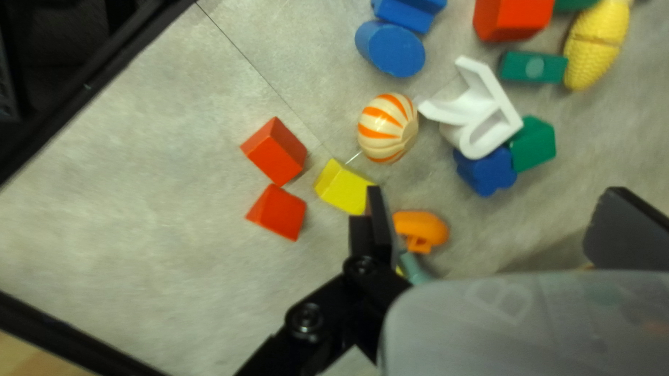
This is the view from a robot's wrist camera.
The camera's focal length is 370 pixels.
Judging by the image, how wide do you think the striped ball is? 4.7 centimetres
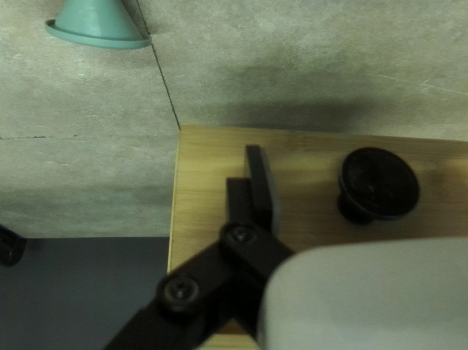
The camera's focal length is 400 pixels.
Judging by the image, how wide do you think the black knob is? 3.1 centimetres
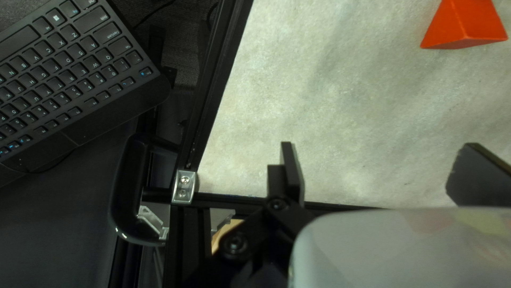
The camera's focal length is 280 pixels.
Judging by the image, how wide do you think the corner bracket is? 2.0 centimetres
